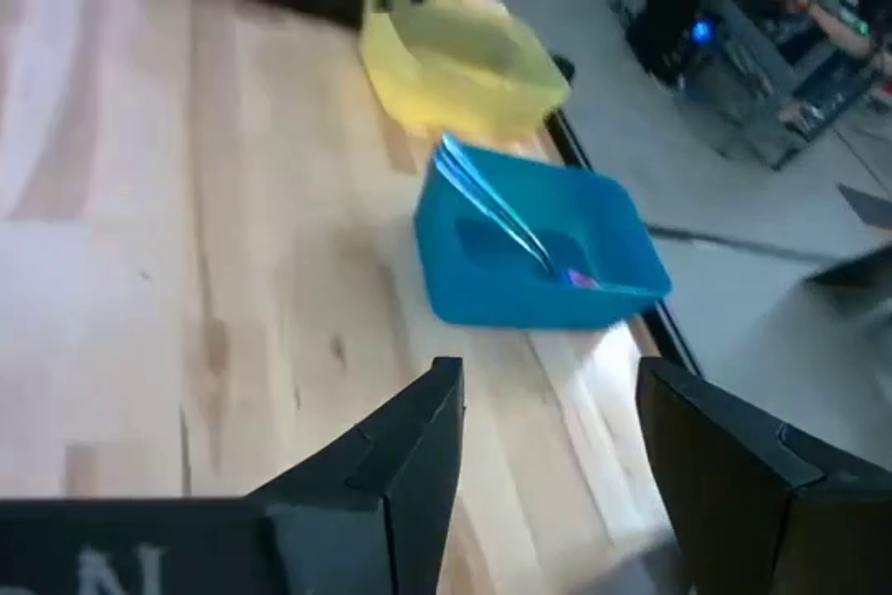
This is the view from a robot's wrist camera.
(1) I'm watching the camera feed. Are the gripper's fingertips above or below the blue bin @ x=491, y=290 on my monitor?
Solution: Below
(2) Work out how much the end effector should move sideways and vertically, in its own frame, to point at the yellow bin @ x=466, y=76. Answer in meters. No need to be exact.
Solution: Left 0.05 meters; up 0.07 meters
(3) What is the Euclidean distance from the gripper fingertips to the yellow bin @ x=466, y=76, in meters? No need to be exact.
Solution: Around 0.42 meters
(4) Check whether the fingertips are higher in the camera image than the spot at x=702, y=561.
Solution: Yes
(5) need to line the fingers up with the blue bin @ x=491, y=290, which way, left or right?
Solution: Left
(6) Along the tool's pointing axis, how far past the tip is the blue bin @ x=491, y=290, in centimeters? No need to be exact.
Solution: Around 23 centimeters
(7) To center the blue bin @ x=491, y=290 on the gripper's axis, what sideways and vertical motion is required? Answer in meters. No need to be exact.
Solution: Left 0.02 meters; down 0.07 meters
